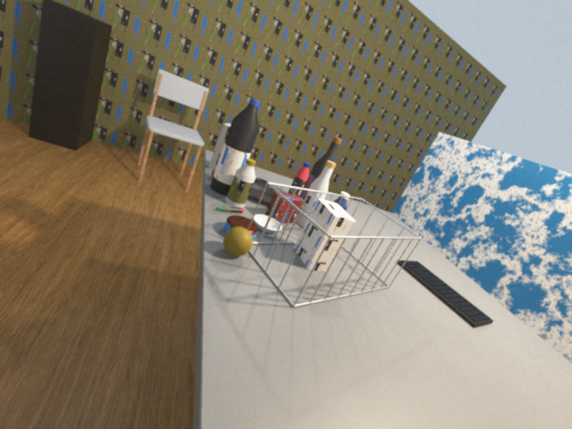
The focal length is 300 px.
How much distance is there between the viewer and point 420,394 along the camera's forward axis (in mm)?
535

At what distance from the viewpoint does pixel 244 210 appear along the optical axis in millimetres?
944

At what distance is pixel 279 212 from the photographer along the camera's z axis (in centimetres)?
93.7

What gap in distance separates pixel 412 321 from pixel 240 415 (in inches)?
20.99

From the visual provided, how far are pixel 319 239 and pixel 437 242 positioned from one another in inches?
38.08

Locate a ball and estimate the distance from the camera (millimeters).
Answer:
(237, 241), 655 millimeters

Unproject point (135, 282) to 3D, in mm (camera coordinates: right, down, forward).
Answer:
(-739, 332, 1484)

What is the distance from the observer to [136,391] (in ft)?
3.417

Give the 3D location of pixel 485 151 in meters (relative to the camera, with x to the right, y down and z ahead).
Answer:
(0.900, -0.282, 1.361)

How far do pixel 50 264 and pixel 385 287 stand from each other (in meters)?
1.448

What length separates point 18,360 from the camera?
982 mm

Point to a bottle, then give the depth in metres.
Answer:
(237, 147), 0.928 metres

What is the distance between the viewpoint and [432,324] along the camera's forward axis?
780mm

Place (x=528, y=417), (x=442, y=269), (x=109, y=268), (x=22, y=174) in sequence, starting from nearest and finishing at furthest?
(x=528, y=417) < (x=442, y=269) < (x=109, y=268) < (x=22, y=174)

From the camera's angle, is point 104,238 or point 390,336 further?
point 104,238

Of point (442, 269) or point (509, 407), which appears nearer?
point (509, 407)

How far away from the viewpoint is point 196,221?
226.4cm

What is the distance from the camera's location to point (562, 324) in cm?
96.3

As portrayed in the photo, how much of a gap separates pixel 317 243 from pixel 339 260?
0.573ft
